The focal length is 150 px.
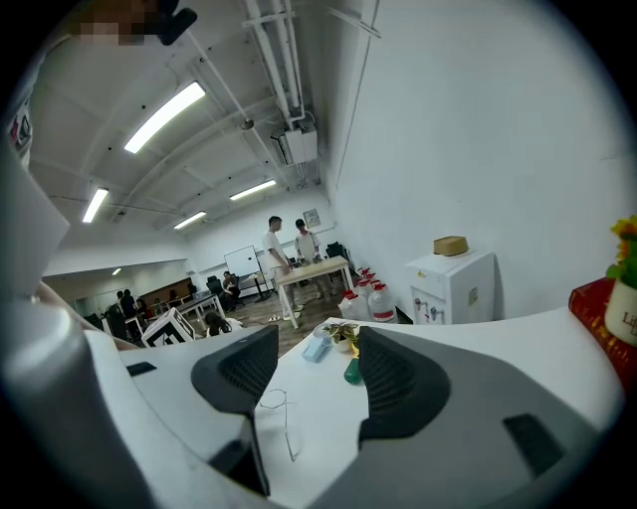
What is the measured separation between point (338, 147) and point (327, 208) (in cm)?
311.1

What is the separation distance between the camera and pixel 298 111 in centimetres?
167.7

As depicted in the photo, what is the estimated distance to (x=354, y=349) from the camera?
316 mm

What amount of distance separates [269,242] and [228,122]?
7.696 ft

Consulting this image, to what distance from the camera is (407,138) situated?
2.299ft

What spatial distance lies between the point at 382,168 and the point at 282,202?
4.511 m

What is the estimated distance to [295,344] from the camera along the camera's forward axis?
5.690ft

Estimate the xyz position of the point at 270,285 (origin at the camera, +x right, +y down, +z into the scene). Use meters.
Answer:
(-1.612, 1.209, 5.157)

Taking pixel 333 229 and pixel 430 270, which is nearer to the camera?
pixel 430 270

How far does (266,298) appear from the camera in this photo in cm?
442.4

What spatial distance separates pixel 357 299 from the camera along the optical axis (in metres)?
1.472

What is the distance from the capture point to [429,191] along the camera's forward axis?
0.710 m

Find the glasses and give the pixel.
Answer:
(274, 398)

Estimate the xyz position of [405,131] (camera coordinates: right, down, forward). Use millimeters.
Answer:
(544, -728, 688)

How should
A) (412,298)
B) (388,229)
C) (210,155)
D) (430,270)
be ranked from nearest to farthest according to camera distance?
(430,270), (412,298), (388,229), (210,155)

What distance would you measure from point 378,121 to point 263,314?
3.685 meters

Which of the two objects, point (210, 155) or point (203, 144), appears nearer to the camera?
point (203, 144)

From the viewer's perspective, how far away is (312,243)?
312.3 centimetres
